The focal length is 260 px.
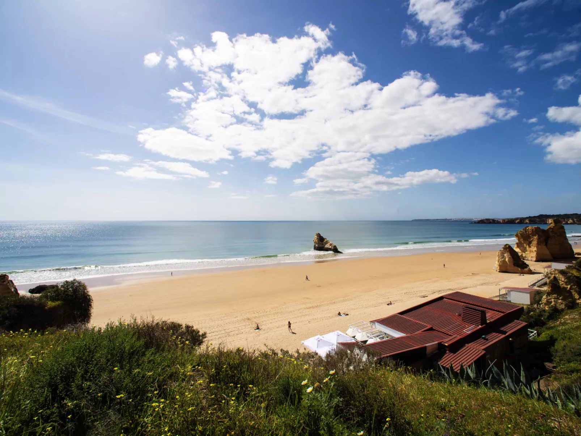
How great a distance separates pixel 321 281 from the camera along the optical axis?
2752 centimetres

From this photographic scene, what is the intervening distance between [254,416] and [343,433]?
1.17 meters

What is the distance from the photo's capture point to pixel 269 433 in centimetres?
317

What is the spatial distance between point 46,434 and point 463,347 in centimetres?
1088

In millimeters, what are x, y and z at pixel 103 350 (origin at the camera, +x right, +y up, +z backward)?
(-3106, -2203, -4266)

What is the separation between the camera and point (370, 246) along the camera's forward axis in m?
61.7

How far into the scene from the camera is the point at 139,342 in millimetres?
4922

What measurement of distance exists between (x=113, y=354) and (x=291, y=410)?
3.17m

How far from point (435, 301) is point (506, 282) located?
17.4 m

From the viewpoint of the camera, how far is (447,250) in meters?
52.2

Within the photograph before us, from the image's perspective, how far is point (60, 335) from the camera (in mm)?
6496

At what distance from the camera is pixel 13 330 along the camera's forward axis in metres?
10.3

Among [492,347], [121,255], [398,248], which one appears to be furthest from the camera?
[398,248]

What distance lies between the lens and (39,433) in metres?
2.85

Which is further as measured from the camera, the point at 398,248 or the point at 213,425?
the point at 398,248

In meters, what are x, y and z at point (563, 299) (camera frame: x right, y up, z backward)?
(13.27, -3.98, -12.52)

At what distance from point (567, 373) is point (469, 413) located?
6239 mm

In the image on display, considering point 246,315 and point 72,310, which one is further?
point 246,315

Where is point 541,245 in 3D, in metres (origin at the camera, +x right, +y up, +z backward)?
(35.46, -3.89, -36.34)

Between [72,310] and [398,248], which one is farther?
[398,248]

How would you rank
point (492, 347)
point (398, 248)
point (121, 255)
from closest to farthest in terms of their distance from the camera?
point (492, 347), point (121, 255), point (398, 248)

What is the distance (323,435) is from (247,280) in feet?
83.3

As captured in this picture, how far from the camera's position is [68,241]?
6769cm
